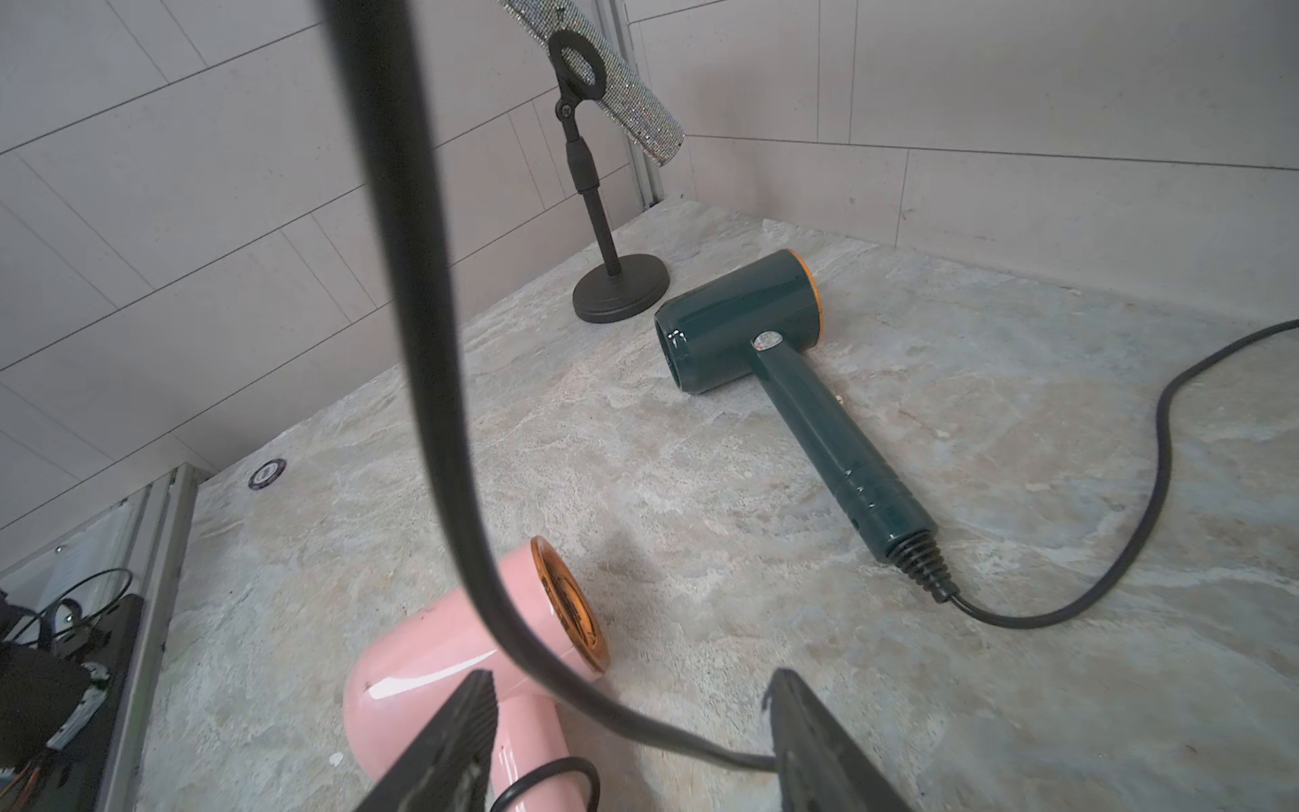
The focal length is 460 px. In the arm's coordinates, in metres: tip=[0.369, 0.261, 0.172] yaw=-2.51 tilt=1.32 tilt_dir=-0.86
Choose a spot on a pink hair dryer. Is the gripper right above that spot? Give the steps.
Pink hair dryer: pixel (408, 672)
Going straight down, the gripper lands at: (632, 691)
Error right in the picture ~ -0.133 m
Error up in the picture ~ 0.052 m
Picture right, in the arm's axes = (cos(yaw), sin(yaw)) = (cos(-2.51), sin(-2.51)) = (-0.807, -0.590)
Picture up, in the arm's axes = (-sin(yaw), cos(yaw)) = (0.590, -0.807)
Move = error right * picture right + error up * picture up = -0.133 * (-0.807, -0.590) + 0.052 * (0.590, -0.807) = (0.138, 0.037) m
Target = tip + move = (0.369, 0.261) + (0.138, 0.037) = (0.507, 0.298) m
Length of the move = sqrt(0.138**2 + 0.037**2) = 0.143 m
Lined up (within 0.02 m)? 0.143 >= 0.02, so no
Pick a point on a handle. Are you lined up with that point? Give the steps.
Handle: pixel (886, 514)
Going straight down, the gripper lands at: (632, 691)
Error right in the picture ~ 0.103 m
Error up in the picture ~ 0.113 m
Picture right, in the arm's axes = (cos(yaw), sin(yaw)) = (cos(-2.51), sin(-2.51)) = (-0.807, -0.590)
Picture up, in the arm's axes = (-sin(yaw), cos(yaw)) = (0.590, -0.807)
Move = error right * picture right + error up * picture up = 0.103 * (-0.807, -0.590) + 0.113 * (0.590, -0.807) = (-0.016, -0.152) m
Target = tip + move = (0.369, 0.261) + (-0.016, -0.152) = (0.353, 0.109) m
Length of the move = sqrt((-0.016)**2 + (-0.152)**2) = 0.153 m
Lined up (within 0.02 m)? 0.153 >= 0.02, so no
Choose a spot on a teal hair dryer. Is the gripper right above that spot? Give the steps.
Teal hair dryer: pixel (737, 328)
Going straight down, the gripper lands at: (632, 691)
Error right in the picture ~ 0.054 m
Error up in the picture ~ 0.264 m
Picture right, in the arm's axes = (cos(yaw), sin(yaw)) = (cos(-2.51), sin(-2.51)) = (-0.807, -0.590)
Picture up, in the arm's axes = (-sin(yaw), cos(yaw)) = (0.590, -0.807)
Move = error right * picture right + error up * picture up = 0.054 * (-0.807, -0.590) + 0.264 * (0.590, -0.807) = (0.112, -0.245) m
Target = tip + move = (0.369, 0.261) + (0.112, -0.245) = (0.481, 0.016) m
Length of the move = sqrt(0.112**2 + (-0.245)**2) = 0.269 m
Lined up (within 0.02 m)? 0.269 >= 0.02, so no
